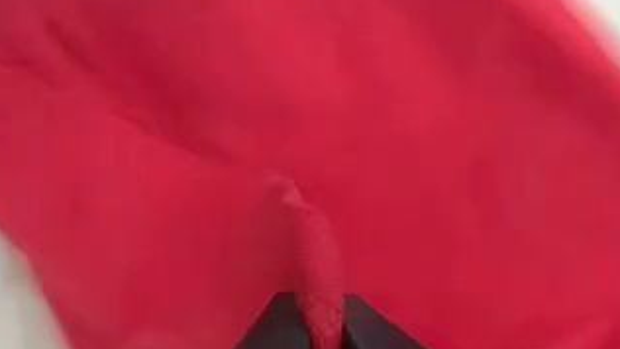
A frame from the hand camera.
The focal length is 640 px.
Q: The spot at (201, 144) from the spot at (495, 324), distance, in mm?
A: 109 millimeters
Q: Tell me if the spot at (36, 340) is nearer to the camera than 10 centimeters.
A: nope
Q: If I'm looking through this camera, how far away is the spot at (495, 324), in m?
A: 0.20 meters
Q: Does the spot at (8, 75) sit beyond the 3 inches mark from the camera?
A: yep
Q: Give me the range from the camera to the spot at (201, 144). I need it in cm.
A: 21 centimeters
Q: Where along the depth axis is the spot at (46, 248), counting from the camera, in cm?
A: 20 centimeters
